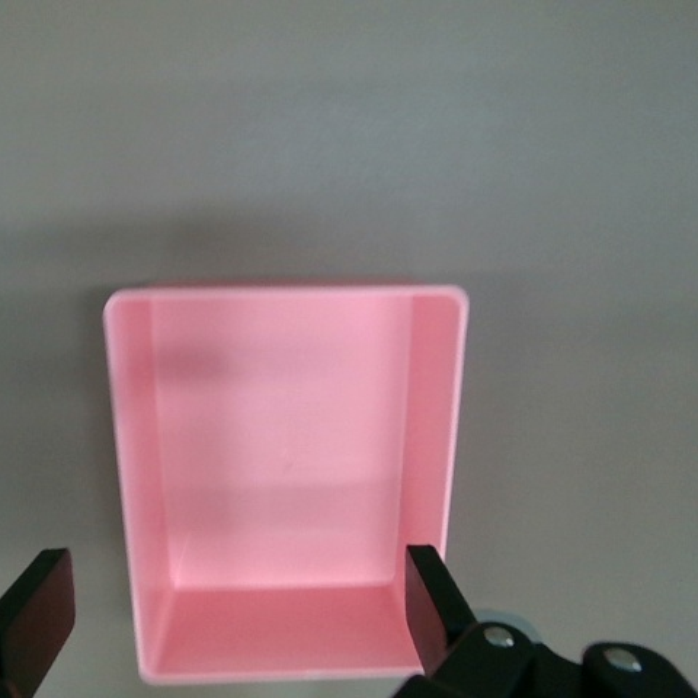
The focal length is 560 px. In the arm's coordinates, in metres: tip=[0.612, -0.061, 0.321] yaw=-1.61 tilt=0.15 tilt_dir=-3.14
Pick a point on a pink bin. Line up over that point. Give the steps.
Pink bin: pixel (288, 413)
Spot straight below the gripper: (257, 322)
Offset right in the picture ~ 0.026 m
Offset up in the picture ~ -0.084 m
Picture right, in the arm's axes = (cos(yaw), sin(yaw)) = (cos(-1.61), sin(-1.61)) = (-0.039, -0.999)
Picture up, in the arm's axes = (-sin(yaw), cos(yaw)) = (0.999, -0.039)
Move = offset right * picture right + offset up * picture up = 0.026 * (-0.039, -0.999) + (-0.084) * (0.999, -0.039) = (-0.085, -0.023) m
Goal = tip + move = (0.612, -0.061) + (-0.085, -0.023) = (0.527, -0.084) m
Distance to move = sqrt((-0.085)**2 + (-0.023)**2) = 0.088 m
Lined up before the move (within 0.02 m)? 0.088 >= 0.02, so no
